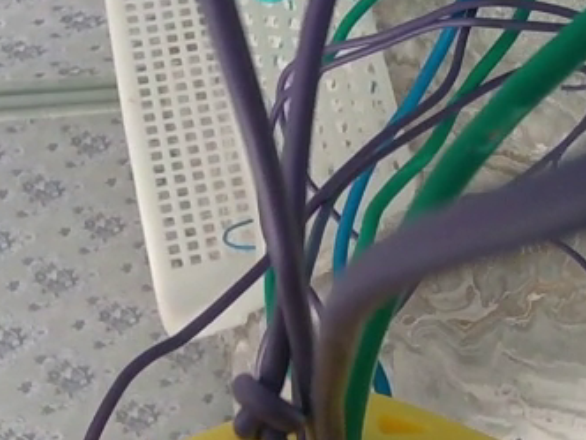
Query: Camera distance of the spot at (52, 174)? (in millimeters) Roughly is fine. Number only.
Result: 874
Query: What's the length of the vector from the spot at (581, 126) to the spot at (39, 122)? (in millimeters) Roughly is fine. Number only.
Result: 779
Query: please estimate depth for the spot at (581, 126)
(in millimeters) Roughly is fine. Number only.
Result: 251
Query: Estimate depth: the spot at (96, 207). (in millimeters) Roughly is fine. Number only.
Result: 876
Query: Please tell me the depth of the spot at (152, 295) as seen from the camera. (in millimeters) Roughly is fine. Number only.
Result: 858
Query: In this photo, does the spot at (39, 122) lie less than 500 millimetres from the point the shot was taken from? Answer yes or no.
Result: No
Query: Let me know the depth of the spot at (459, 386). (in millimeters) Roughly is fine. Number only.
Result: 355
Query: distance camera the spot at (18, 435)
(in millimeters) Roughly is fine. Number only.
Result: 763
